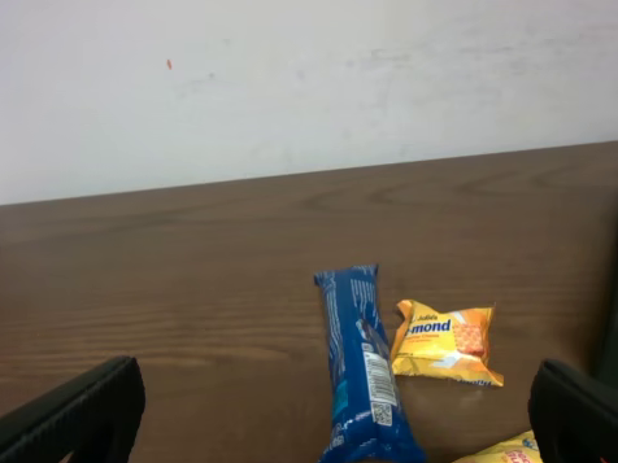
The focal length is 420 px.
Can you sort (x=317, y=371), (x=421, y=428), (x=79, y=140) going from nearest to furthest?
(x=421, y=428)
(x=317, y=371)
(x=79, y=140)

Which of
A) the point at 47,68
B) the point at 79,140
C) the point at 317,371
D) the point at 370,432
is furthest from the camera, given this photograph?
the point at 79,140

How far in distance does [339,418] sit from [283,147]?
1.444ft

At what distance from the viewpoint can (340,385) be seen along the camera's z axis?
248 millimetres

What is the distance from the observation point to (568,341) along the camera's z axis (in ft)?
0.958

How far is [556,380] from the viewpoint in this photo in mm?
82

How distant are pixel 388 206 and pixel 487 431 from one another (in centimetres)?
28.9

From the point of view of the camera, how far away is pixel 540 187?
0.483 m

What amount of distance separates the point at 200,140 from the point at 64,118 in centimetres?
19.0

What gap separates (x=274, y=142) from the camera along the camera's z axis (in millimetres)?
604

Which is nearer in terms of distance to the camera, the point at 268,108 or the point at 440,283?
the point at 440,283

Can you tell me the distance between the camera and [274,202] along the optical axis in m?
0.543

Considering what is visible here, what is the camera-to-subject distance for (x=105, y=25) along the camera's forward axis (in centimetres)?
53.6

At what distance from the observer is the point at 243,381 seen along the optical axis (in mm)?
307

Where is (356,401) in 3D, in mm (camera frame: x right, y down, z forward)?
(27, 95, 234)

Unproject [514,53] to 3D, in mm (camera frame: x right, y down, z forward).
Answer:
(263, -228, 522)

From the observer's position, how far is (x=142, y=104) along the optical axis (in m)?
0.587

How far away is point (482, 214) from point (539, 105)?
0.729ft

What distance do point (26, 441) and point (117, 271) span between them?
423 mm

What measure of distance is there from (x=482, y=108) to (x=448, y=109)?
0.046m

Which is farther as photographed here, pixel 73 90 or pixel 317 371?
pixel 73 90

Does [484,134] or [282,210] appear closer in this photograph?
[282,210]

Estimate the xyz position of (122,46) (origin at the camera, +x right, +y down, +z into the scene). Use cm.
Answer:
(-23.7, -23.7, 54.8)
